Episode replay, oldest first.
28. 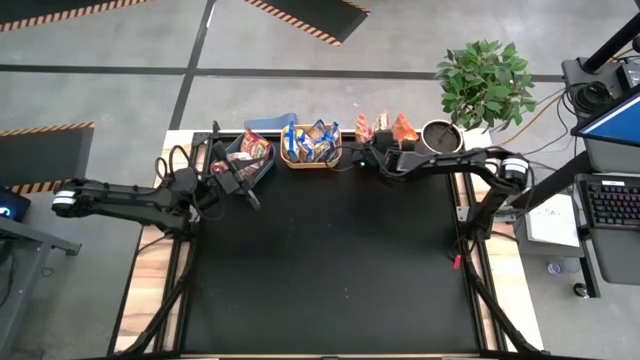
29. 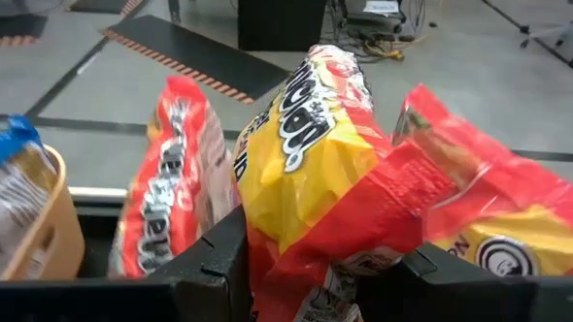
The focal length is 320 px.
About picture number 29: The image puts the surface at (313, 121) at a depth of 83 mm.
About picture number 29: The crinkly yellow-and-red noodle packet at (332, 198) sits 69 mm from the camera.
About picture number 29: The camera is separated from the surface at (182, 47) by 2252 mm.
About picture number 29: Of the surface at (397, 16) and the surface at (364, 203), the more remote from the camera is the surface at (397, 16).
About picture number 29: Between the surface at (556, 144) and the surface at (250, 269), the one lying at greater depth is the surface at (556, 144).
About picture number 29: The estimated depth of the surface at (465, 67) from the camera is 2353 mm.
